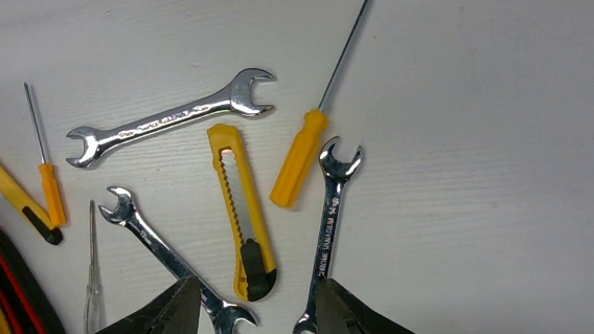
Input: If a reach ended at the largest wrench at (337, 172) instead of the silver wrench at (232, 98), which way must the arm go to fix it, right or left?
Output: left
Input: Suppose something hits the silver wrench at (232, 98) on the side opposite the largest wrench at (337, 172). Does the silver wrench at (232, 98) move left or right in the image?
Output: right
